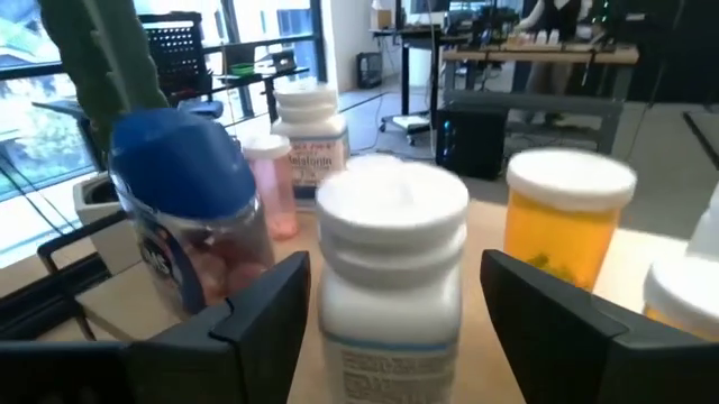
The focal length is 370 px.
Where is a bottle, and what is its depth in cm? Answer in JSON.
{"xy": [393, 229], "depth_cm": 6.8}
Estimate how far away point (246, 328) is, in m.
0.062
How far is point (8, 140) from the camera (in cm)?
261.9
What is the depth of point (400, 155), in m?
2.969
